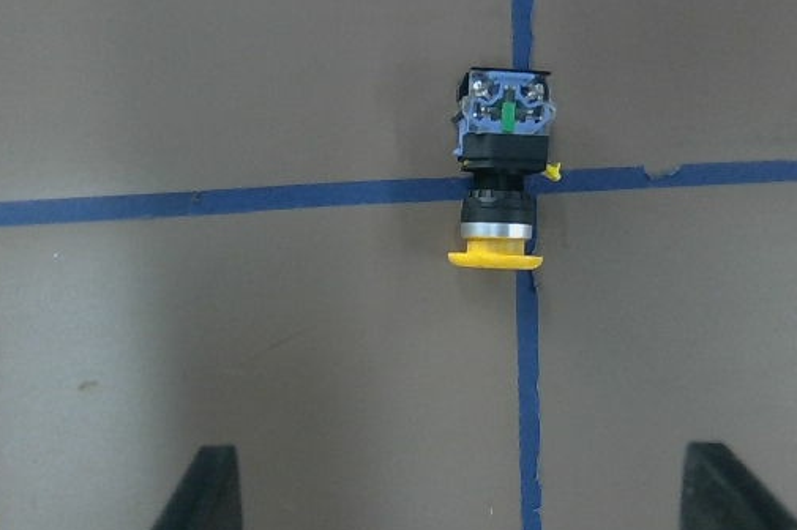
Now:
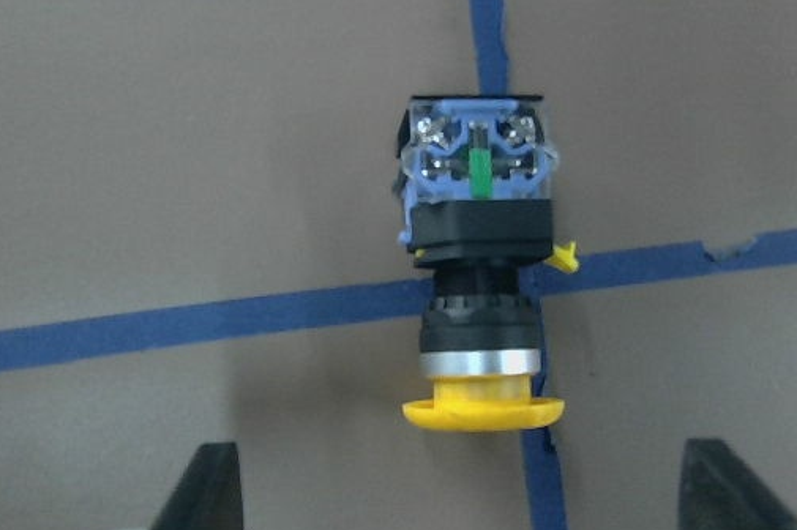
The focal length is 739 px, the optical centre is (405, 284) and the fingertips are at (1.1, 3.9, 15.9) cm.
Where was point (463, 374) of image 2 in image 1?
[486, 236]
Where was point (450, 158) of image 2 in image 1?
[491, 106]
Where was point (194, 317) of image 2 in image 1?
[323, 191]
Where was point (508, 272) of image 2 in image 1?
[518, 178]
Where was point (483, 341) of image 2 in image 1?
[499, 218]
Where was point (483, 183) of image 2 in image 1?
[509, 124]
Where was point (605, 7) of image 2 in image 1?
[601, 6]
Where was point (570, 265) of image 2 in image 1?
[556, 177]
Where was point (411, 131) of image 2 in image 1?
[469, 88]
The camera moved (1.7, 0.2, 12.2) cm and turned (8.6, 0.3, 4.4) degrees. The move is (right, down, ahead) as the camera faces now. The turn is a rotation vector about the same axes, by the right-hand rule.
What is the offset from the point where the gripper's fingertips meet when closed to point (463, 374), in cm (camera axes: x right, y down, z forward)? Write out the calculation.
Match in image 1: (486, 236)
Lens distortion: small
With the camera's turn undone = (486, 236) rotated by (-8.6, -0.3, -4.4) degrees = (482, 341)
Shift in y = 341 - 374 = -33 px
Pixels from centre = 341 - 284 = 57 px
Depth = (focal length * move down - pixels from centre * move ahead) / shift = (739 * 0.2 - 57 * 12.2) / (-33) = (147.8 - 695.4) / (-33) = -547.6 / (-33) = 16.6 cm
Right of the camera = (x - centre x) * depth / focal length = (463 - 405) * 16.6 / 739 = 1.3 cm
Down from the camera = (y - centre y) * depth / focal length = (374 - 284) * 16.6 / 739 = 2.0 cm
From the fingertips = (right, down, depth) - fingertips = (1.3, 2.0, 16.6) - (1.1, 3.9, 15.9) = (0.2, -1.9, 0.7) cm
Between the fingers? maybe
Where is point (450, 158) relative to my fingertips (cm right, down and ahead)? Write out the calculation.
Match in image 1: (491, 106)
Lens distortion: small
With the camera's turn undone = (491, 106) rotated by (-8.6, -0.3, -4.4) degrees = (476, 214)
Shift in y = 214 - 158 = 56 px
Pixels from centre = 214 - 284 = -70 px
Depth = (focal length * move down - pixels from centre * move ahead) / shift = (739 * 0.2 - (-70) * 12.2) / 56 = (147.8 - (-854)) / 56 = 1001.8 / 56 = 17.9 cm
Right of the camera = (x - centre x) * depth / focal length = (450 - 405) * 17.9 / 739 = 1.1 cm
Down from the camera = (y - centre y) * depth / focal length = (158 - 284) * 17.9 / 739 = -3.1 cm
From the fingertips = (right, down, depth) - fingertips = (1.1, -3.1, 17.9) - (1.1, 3.9, 15.9) = (0.0, -7.0, 2.0) cm
Between the fingers? no
